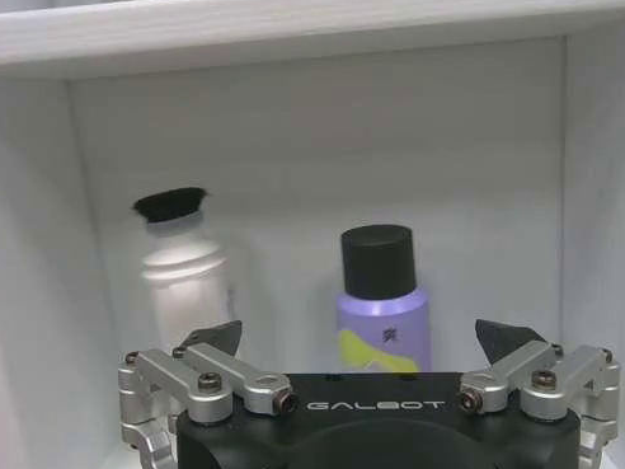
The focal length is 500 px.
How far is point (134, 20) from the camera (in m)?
0.173
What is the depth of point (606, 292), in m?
0.236
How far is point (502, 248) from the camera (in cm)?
28.5
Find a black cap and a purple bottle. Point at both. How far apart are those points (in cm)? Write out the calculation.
Black cap: at (377, 252), depth ≈ 21.4 cm
Purple bottle: at (384, 328), depth ≈ 21.8 cm
Offset across the image ≈ 3.4 cm
Depth offset = 21.8 − 21.4 = 0.4 cm
Distance = √(offset across the image² + depth offset²) = √(3.4² + 0.4²) = 3.4 cm
